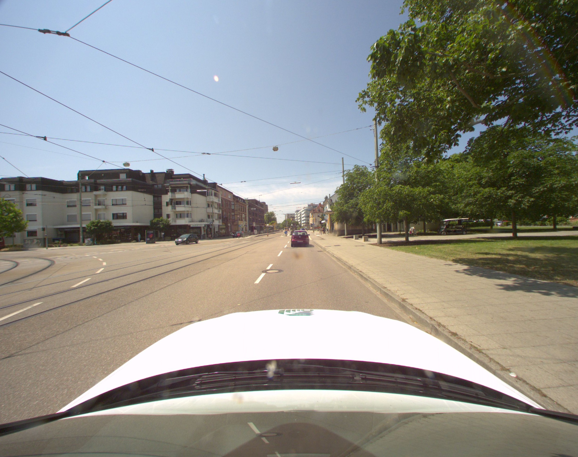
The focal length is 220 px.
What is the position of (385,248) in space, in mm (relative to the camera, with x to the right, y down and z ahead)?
(5801, 1335, 13535)

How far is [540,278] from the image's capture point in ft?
15.8

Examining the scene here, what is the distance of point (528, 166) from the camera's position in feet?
48.5

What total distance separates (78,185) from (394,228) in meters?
52.7

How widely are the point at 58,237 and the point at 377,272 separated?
59.6 m

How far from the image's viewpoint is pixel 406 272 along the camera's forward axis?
21.5 ft

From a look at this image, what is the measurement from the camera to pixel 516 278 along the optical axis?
5.00 metres

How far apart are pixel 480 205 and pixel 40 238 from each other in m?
64.9

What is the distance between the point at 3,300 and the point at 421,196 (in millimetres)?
19045

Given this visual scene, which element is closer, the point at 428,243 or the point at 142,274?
the point at 142,274

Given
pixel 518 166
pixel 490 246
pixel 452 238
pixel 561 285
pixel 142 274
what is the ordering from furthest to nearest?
1. pixel 452 238
2. pixel 518 166
3. pixel 490 246
4. pixel 142 274
5. pixel 561 285

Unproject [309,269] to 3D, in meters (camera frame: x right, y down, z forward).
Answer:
(0.64, 1.57, 8.23)

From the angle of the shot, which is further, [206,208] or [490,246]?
[206,208]

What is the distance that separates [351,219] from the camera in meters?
27.6

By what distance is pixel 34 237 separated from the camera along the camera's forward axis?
129 ft

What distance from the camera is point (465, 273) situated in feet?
19.3

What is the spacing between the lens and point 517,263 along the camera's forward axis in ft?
22.6

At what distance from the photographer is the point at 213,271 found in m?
8.62

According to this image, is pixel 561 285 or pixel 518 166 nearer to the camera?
pixel 561 285

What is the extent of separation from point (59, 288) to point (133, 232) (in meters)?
43.3

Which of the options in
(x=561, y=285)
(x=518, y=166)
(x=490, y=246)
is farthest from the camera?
(x=518, y=166)

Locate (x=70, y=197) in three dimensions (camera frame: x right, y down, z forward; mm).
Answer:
(-44143, -5881, 42827)

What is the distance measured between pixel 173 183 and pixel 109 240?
15.8 metres
